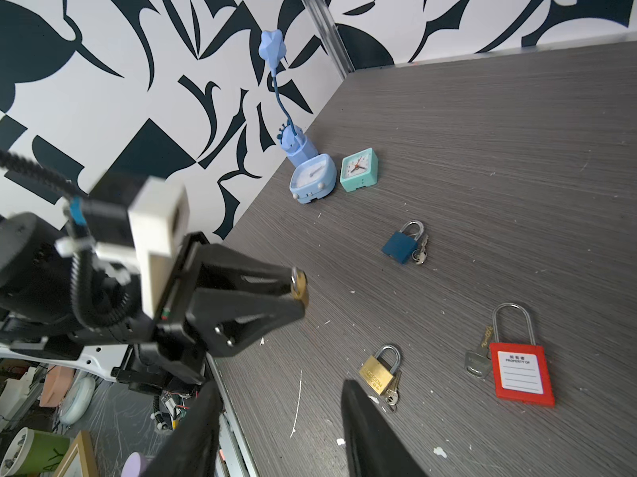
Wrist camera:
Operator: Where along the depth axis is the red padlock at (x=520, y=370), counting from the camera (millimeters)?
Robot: 239 mm
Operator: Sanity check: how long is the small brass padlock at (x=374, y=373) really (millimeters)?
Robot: 53 mm
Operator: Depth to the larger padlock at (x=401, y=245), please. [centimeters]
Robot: 37.8 cm
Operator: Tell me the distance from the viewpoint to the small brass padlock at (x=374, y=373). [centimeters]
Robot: 32.1 cm
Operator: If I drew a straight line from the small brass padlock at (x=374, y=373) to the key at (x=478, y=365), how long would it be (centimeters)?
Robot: 10.6 cm
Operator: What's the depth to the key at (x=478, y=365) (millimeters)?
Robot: 273 mm
